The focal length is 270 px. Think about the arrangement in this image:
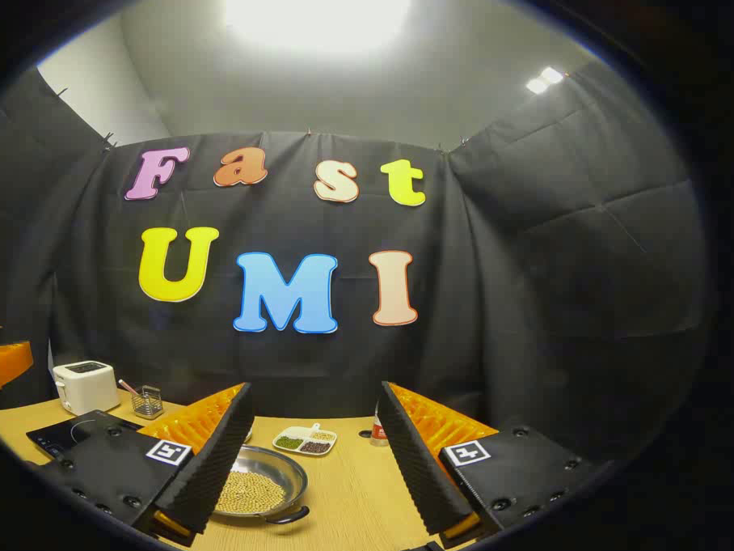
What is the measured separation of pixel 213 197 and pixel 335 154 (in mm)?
585

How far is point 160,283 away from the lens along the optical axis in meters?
0.724

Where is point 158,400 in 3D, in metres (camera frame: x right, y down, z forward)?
(-0.621, 0.454, 0.524)

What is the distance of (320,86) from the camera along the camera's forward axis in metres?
1.510

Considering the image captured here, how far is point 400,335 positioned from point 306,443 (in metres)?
0.523

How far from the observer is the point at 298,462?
0.459m

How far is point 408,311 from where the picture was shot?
3.065ft

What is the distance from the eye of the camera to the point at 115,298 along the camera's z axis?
643 mm

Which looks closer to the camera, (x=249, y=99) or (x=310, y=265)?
(x=310, y=265)

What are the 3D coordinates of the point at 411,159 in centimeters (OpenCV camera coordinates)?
(23.8, -63.5, 115.6)

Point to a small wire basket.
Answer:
(147, 401)

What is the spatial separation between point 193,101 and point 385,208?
2153 mm

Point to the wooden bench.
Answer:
[357,498]

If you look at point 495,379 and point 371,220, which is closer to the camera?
point 495,379

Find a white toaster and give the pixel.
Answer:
[84,387]

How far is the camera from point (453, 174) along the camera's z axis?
3.719ft

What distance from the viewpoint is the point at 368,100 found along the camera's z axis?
164.5 centimetres

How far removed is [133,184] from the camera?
2.469ft

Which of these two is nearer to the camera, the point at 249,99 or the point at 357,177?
the point at 357,177

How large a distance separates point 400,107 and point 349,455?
2.375m
